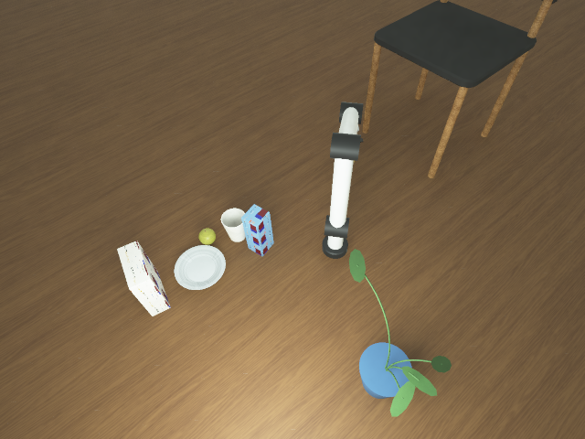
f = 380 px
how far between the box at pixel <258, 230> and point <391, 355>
Approximately 0.56 metres

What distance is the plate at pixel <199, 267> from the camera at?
Approximately 1.36 metres

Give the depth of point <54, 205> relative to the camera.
Approximately 1.57 metres

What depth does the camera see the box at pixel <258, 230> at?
Approximately 1.25 metres

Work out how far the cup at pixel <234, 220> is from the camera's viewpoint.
Approximately 1.43 metres

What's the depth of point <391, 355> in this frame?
Approximately 1.03 metres

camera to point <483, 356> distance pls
Approximately 1.15 metres

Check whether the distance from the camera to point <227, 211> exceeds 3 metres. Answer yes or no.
No

